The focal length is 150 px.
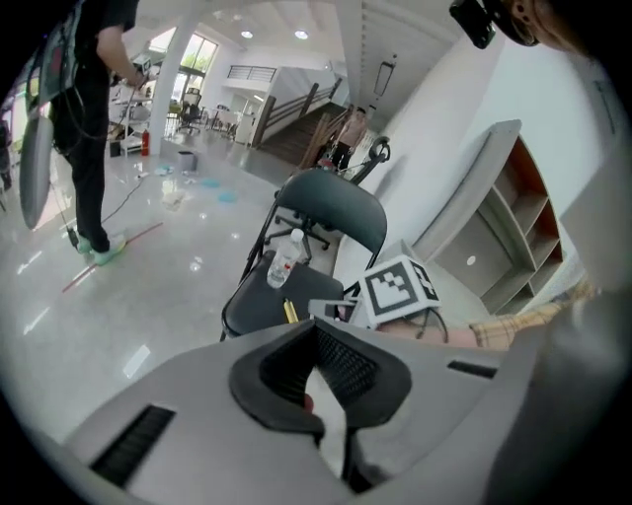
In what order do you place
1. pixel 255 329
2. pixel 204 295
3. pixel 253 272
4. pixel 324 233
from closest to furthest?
pixel 255 329 < pixel 253 272 < pixel 204 295 < pixel 324 233

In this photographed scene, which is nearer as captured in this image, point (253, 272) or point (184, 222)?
point (253, 272)

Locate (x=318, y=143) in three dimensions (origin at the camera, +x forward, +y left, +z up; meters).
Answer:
(2.890, -0.083, 2.390)

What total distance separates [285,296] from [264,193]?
5.188ft

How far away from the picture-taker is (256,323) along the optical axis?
389mm

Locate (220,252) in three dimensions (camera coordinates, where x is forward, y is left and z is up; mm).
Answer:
(1019, 711, -18)

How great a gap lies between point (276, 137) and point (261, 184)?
2761 mm

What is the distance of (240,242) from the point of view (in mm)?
1182

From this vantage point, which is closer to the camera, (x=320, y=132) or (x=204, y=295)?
(x=204, y=295)

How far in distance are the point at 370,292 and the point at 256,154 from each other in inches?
154.40

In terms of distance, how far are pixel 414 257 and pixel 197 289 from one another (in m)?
1.120

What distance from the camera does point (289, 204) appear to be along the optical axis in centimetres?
52.0

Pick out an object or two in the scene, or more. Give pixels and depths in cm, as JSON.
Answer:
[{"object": "chair", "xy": [327, 212], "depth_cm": 53.7}]

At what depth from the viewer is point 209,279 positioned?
84.5 centimetres

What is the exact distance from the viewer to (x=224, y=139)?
301.9 cm

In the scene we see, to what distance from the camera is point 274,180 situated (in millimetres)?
2375

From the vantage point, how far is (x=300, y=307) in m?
0.501

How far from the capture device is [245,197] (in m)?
1.659
